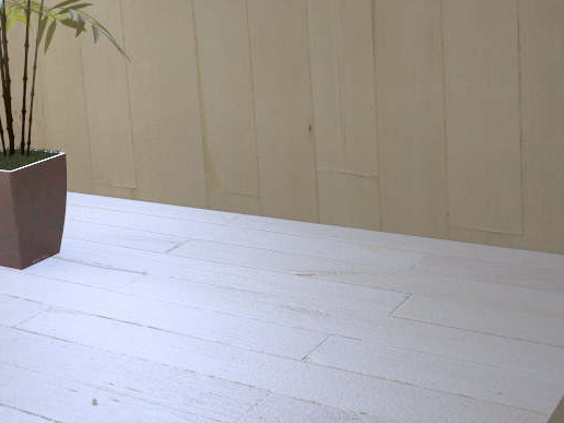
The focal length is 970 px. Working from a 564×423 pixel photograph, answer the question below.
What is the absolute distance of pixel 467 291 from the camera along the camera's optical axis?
2177 mm

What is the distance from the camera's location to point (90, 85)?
2963 millimetres

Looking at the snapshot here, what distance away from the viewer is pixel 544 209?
2.36 meters

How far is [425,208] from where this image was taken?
98.8 inches

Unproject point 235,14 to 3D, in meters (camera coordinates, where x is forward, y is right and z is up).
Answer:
(2.62, -0.13, 0.54)

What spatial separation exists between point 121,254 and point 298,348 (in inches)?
29.3

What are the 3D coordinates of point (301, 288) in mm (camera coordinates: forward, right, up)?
(2235, 41, -170)

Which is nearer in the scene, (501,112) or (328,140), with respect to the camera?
(501,112)

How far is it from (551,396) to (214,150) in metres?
1.33

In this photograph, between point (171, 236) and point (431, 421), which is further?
point (171, 236)

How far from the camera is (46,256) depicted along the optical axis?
8.21 feet

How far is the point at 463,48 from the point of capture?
7.66 ft

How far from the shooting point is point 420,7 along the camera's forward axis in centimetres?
236

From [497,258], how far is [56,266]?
108 cm

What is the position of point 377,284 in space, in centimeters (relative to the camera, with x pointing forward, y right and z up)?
(223, 21, -16)

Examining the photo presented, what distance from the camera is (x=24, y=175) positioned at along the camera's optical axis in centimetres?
236

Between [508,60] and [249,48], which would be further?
[249,48]

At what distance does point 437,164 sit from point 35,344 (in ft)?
3.53

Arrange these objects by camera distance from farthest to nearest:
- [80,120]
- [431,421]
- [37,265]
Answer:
[80,120]
[37,265]
[431,421]

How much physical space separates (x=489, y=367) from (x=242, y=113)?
1.14m

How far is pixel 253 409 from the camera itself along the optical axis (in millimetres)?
1715

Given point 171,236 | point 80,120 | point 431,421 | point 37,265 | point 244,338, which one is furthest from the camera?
point 80,120

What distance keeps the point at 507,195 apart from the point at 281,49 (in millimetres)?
692
